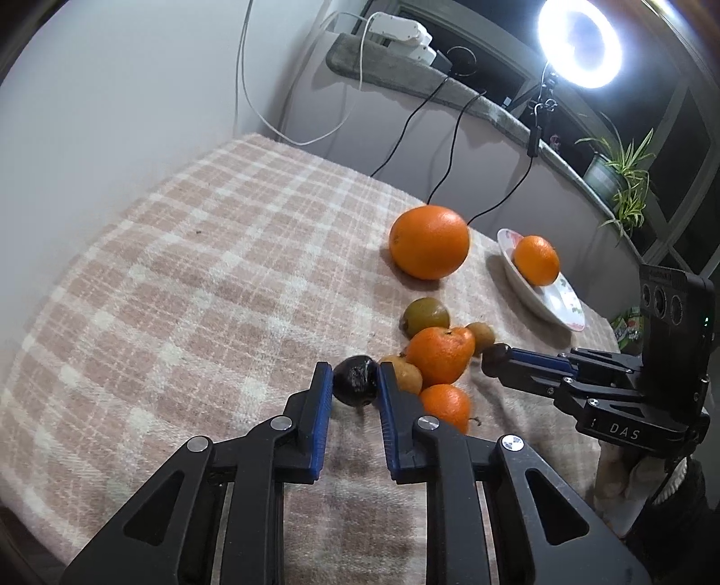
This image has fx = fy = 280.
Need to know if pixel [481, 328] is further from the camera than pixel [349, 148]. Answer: No
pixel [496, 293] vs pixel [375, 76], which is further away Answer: Pixel [375, 76]
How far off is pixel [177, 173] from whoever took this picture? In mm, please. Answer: 207 mm
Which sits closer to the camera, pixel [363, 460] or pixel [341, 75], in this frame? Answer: Pixel [363, 460]
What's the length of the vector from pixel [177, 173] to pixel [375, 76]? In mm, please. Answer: 370 mm
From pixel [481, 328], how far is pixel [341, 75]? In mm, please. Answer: 466 mm
